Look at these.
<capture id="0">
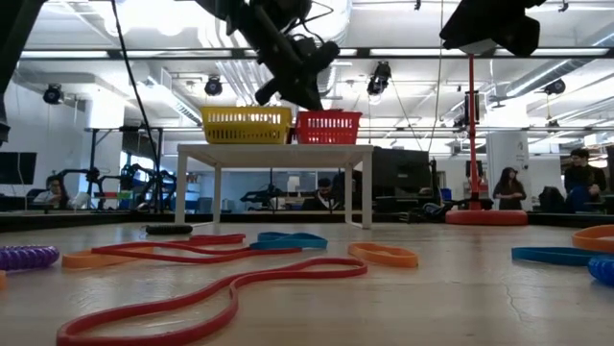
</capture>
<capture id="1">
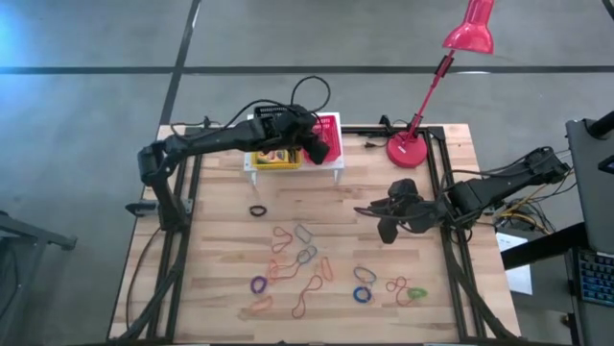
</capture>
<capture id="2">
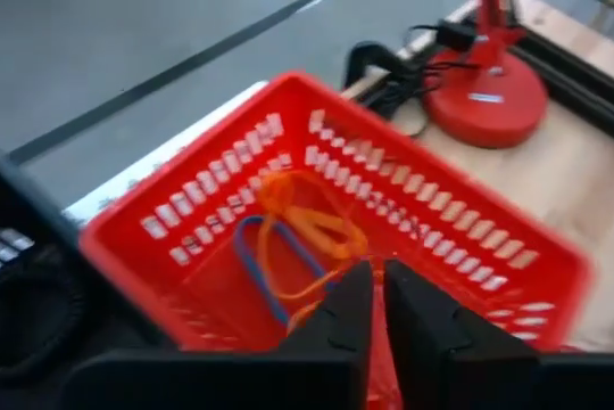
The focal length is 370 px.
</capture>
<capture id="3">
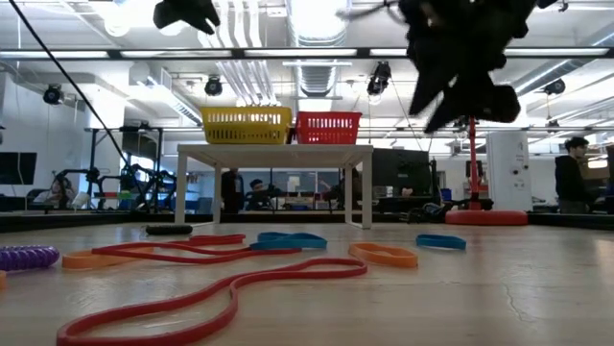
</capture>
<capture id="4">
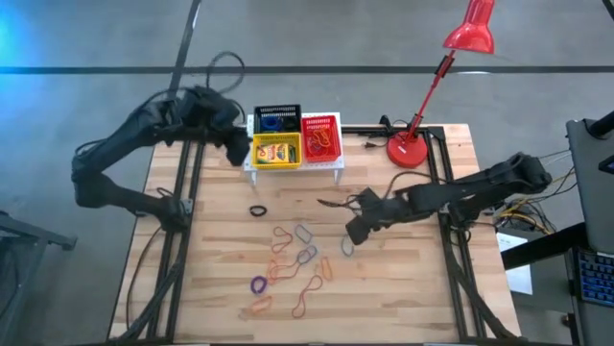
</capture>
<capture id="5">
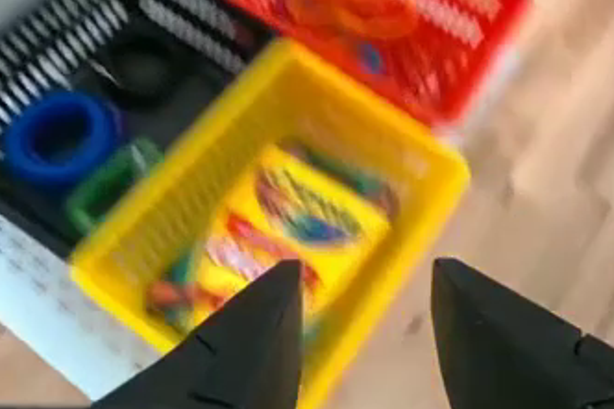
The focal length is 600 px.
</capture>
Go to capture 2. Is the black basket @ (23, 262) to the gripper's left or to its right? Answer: Left.
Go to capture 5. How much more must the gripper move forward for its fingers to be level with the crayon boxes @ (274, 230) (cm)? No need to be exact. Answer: 16cm.
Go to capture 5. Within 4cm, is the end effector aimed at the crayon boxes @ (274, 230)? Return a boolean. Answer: False
